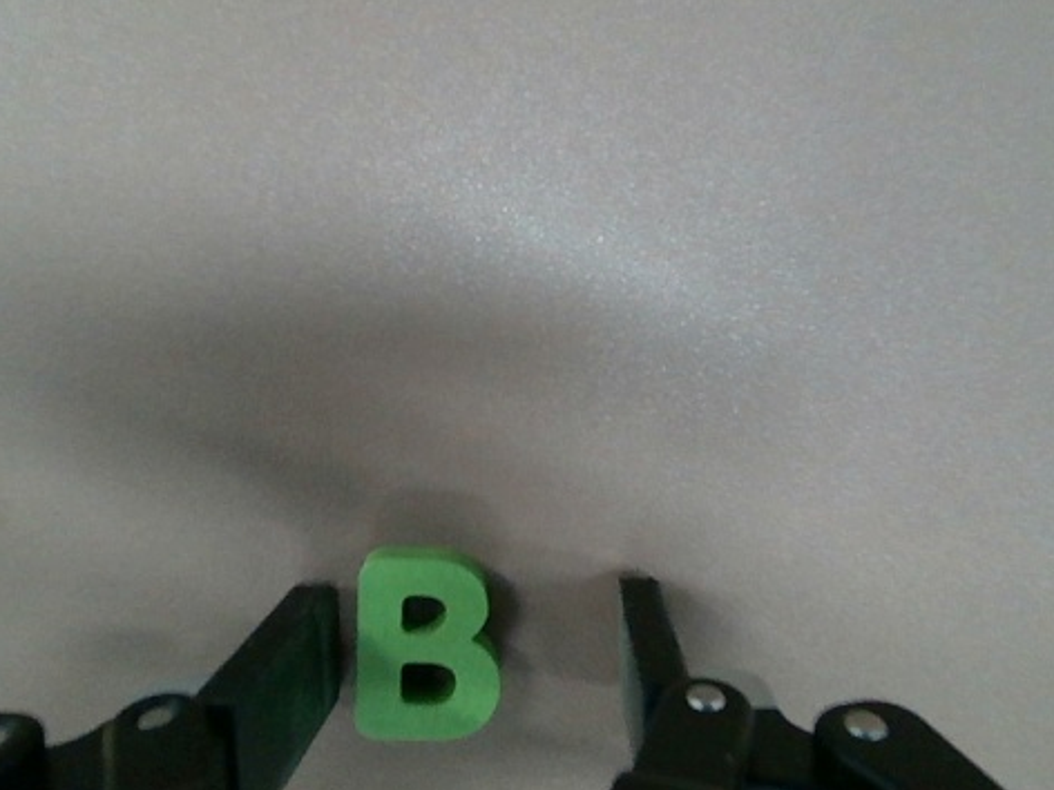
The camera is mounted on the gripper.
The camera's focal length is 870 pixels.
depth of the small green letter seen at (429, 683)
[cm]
around 14.8 cm

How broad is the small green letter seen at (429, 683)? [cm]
around 2.2 cm

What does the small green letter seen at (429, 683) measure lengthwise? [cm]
around 3.2 cm

